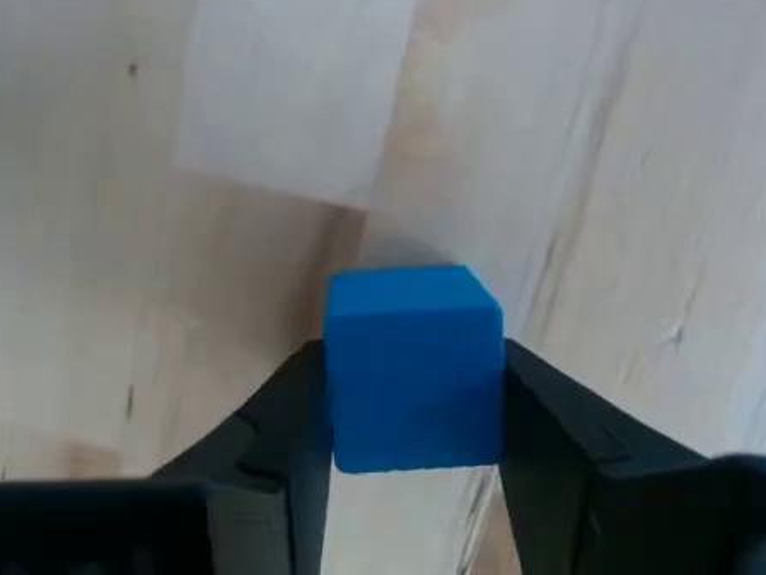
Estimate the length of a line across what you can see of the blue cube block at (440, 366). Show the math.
Physical span ≈ 2.9 cm
Endpoints: (328, 374), (504, 362)
Span in the image = √((504 - 328)² + (374 - 362)²) = 176 px
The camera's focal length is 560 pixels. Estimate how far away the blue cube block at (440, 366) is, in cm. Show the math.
Distance = focal length × physical span / span in the image = 560 × 2.9 / 176 = 9.2 cm
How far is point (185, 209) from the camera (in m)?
0.12
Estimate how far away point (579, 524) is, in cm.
6.5
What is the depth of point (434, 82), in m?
0.11
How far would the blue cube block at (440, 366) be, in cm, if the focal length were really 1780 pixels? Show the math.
Distance = focal length × physical span / span in the image = 1780 × 2.9 / 176 = 29.3 cm
